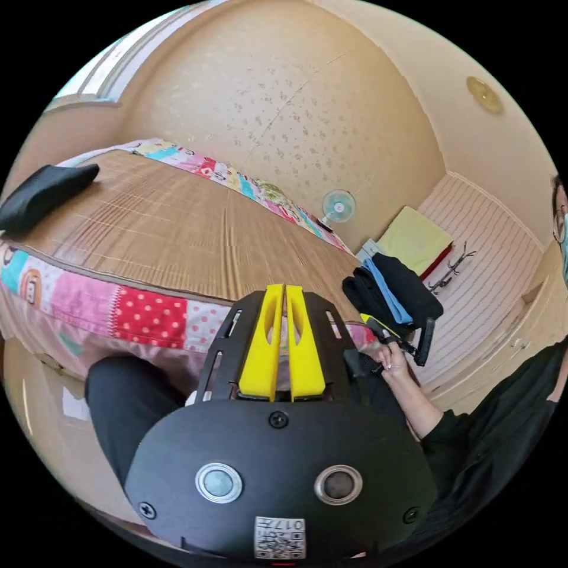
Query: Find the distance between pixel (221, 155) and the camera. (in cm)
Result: around 123 centimeters
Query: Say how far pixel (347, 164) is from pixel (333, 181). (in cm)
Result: around 28 centimeters
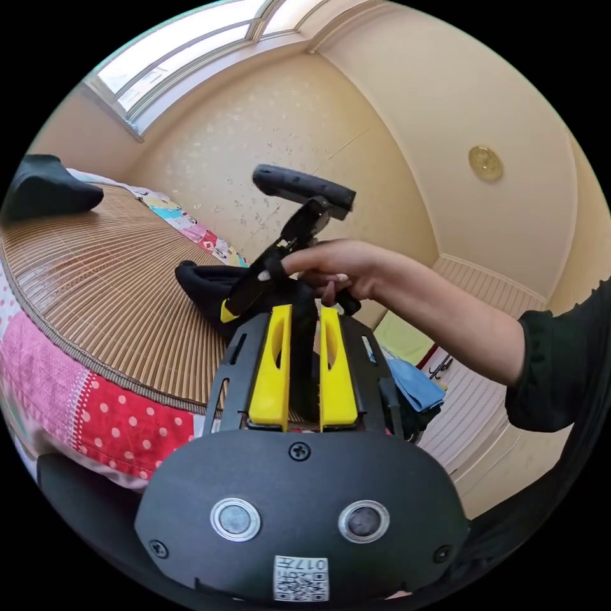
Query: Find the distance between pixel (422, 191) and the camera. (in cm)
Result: around 205 centimeters
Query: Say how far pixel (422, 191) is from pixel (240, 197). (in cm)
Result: around 259 centimeters
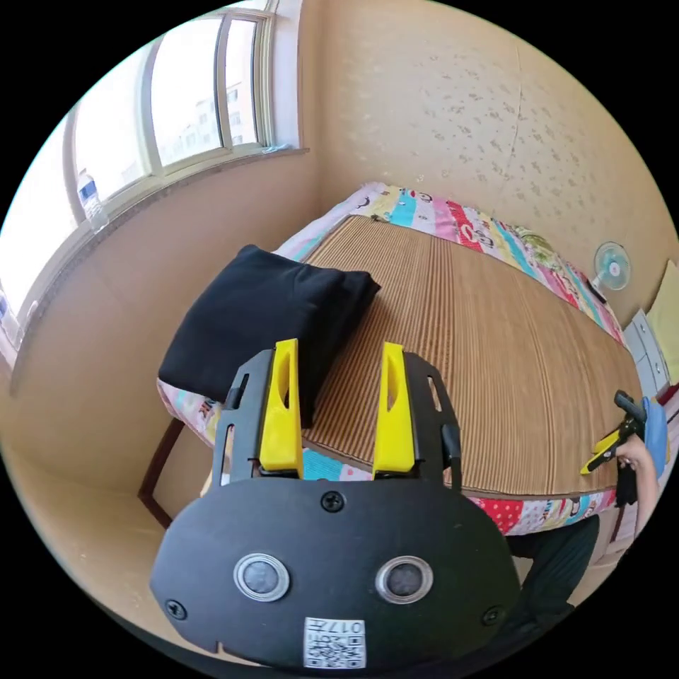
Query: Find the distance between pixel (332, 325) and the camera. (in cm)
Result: around 36 centimeters
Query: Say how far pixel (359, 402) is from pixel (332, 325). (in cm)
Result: around 14 centimeters
